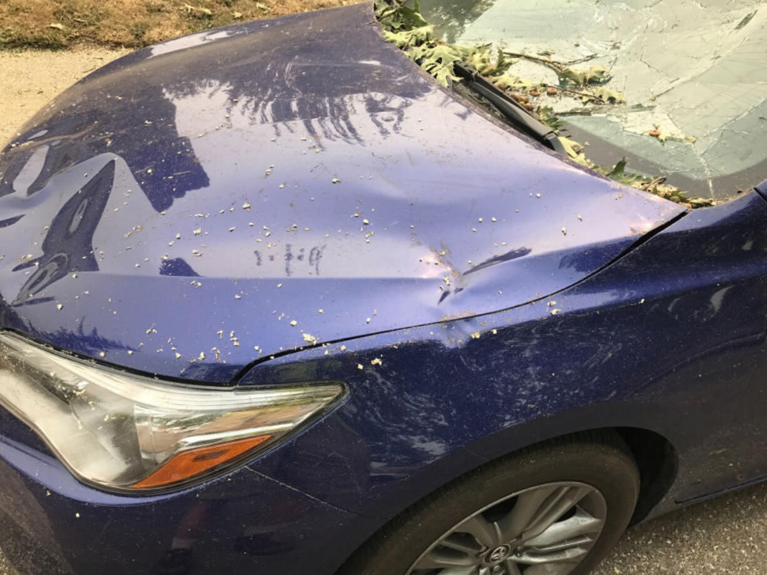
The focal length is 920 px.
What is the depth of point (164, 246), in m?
1.954
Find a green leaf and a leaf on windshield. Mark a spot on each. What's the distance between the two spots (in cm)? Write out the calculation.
Green leaf: at (410, 36), depth: about 255.9 cm
Leaf on windshield: at (587, 74), depth: about 240.2 cm
Difference in the image plane: about 47.5 cm
Depth difference = 255.9 - 240.2 = 15.7 cm
Straight-line distance = sqrt(difference in the image plane^2 + depth difference^2) = sqrt(47.5^2 + 15.7^2) = 50.0 cm
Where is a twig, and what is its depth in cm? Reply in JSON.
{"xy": [538, 60], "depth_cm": 249.3}
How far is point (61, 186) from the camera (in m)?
2.154
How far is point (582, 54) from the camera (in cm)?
246.7
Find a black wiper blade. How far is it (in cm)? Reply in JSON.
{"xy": [509, 108], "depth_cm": 227.9}
